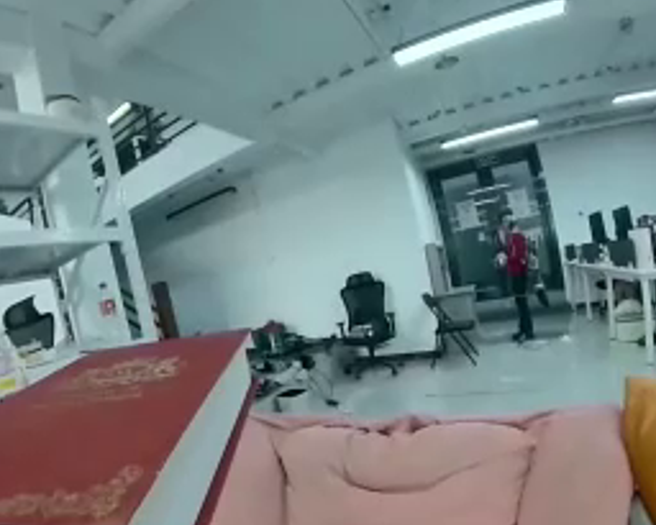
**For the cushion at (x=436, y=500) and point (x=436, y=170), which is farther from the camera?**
Point (x=436, y=170).

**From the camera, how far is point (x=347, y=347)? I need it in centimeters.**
463 cm.

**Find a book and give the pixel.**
(x=80, y=436)

